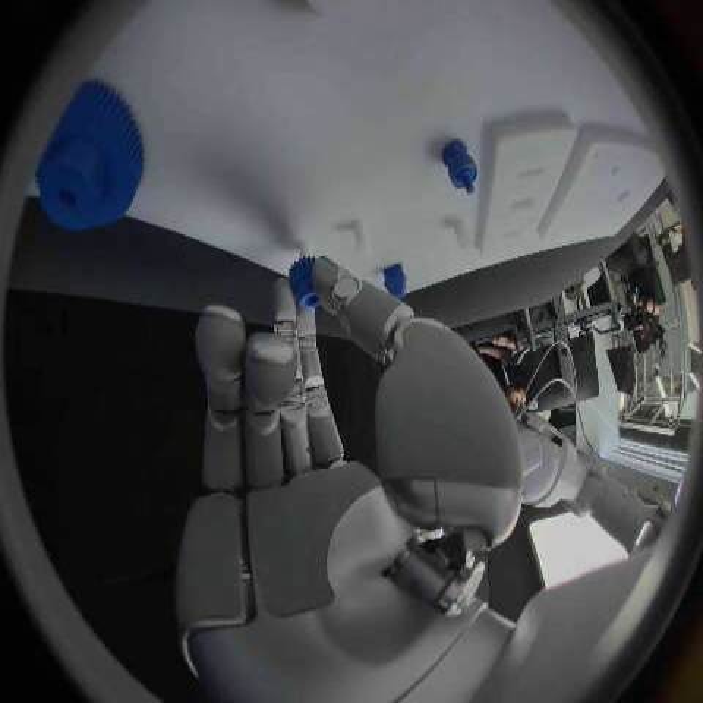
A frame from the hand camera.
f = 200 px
What's the distance from my viewpoint to pixel <286, 135>? Measure in millimetres. Approximately 60 mm.
Estimate depth: pixel <322, 201>. Measure in millimetres. Approximately 99 mm.
What distance separates pixel <437, 172> from the camera? Measure in millimetres. Approximately 83 mm.
What's the camera's distance to pixel <259, 284>? Measure in millimetres. Approximately 185 mm.
Along the viewing direction, how far away is pixel <302, 186>? Measure in millimetres. Approximately 87 mm.
